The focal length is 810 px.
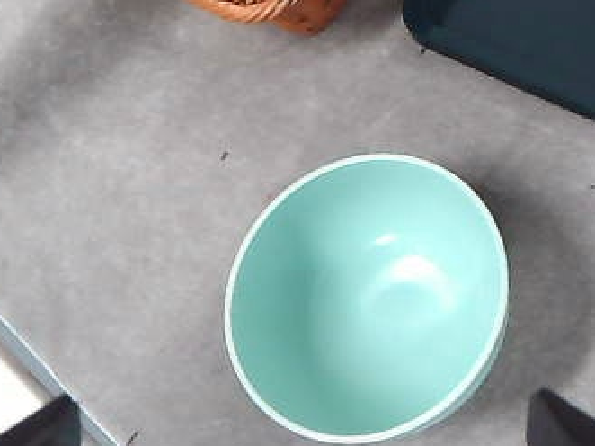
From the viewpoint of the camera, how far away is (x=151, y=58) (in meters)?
0.507

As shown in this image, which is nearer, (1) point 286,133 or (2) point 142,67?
(1) point 286,133

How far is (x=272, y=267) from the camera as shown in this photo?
361 mm

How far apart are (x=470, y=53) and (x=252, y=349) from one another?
180 mm

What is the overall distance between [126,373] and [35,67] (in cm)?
24.3

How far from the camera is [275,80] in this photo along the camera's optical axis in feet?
1.492

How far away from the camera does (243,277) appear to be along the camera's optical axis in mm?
351

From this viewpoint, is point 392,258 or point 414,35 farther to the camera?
point 414,35

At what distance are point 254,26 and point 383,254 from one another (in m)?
0.180

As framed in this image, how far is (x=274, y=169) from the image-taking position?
0.431 metres

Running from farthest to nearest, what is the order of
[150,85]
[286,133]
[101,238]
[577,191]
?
[150,85] > [101,238] > [286,133] > [577,191]

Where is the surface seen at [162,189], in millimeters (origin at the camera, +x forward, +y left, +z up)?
(460, 76, 19)

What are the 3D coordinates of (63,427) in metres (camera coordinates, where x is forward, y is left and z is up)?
(0.115, 0.033, -0.029)

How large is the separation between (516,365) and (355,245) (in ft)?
0.293

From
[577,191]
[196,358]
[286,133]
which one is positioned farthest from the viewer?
[286,133]

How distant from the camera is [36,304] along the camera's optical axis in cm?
46.7

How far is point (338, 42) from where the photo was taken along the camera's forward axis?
1.461 ft

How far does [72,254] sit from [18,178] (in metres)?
0.080

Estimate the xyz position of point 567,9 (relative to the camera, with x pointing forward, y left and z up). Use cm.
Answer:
(38.5, -12.8, 10.1)

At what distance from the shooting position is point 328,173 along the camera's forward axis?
350 millimetres

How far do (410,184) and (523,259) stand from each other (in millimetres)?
60

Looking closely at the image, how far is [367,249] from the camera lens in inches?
14.71

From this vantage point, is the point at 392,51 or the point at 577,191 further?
the point at 392,51
